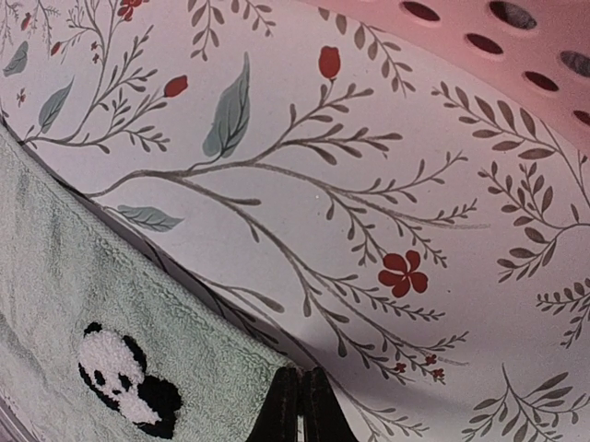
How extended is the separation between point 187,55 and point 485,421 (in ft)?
0.549

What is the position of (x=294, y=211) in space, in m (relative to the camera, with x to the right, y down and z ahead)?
(-0.001, -0.002, 0.090)

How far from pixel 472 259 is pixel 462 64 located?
0.053m

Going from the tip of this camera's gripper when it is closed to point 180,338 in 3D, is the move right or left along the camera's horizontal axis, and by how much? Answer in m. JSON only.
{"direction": "left", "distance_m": 0.045}

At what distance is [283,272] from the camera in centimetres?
9.4

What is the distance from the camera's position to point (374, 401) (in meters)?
0.094

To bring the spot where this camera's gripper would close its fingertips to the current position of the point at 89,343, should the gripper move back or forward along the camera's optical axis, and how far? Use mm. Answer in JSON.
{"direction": "forward", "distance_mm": 28}

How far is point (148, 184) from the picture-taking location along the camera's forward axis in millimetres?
100

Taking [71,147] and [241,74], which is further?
[71,147]

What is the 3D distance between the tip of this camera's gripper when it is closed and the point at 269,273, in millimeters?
37

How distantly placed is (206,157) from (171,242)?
0.032 meters

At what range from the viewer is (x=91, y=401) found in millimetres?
133

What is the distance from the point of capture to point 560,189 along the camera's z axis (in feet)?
0.229

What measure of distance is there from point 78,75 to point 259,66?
85mm

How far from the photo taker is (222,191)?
94mm

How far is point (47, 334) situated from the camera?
5.25 inches

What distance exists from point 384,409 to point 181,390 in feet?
0.263

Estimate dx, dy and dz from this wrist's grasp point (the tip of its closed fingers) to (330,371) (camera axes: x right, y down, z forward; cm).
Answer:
(1.0, -0.2, 0.2)

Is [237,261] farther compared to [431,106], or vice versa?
[237,261]

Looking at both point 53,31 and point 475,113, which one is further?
point 53,31

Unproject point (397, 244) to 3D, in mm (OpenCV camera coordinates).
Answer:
(28, 7, 84)

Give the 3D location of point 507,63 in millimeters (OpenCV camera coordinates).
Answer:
(44, -33, 50)

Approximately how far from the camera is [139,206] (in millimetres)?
102

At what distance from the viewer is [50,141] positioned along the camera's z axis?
0.111m

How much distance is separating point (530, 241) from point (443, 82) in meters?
0.052
